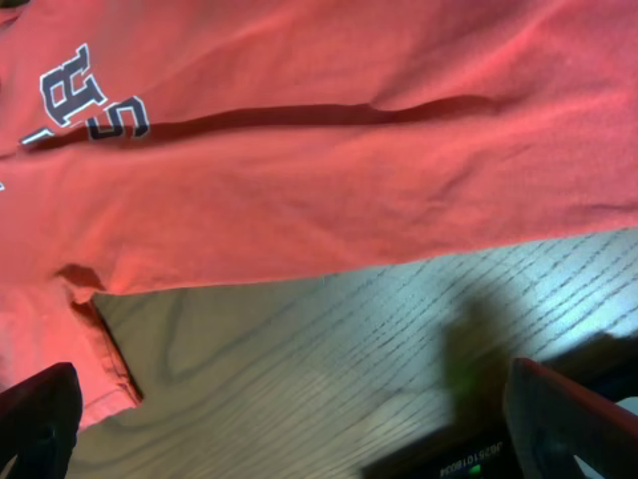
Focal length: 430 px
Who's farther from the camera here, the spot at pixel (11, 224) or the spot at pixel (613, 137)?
The spot at pixel (11, 224)

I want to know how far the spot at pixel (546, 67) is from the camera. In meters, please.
0.201 metres

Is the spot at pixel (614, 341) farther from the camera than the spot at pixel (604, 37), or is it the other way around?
The spot at pixel (614, 341)

